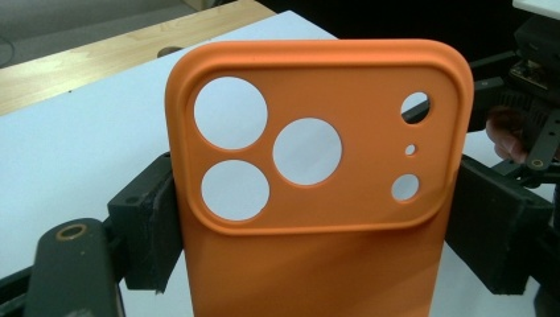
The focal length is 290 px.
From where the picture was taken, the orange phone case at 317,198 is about 79 millimeters away.
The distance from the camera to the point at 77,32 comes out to 1455 millimeters.
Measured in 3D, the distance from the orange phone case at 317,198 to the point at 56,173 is 275 millimeters.
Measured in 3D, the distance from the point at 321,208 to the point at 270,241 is 17 millimeters.
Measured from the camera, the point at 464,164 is 81 millimeters away.
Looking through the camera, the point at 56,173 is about 255 millimeters away.
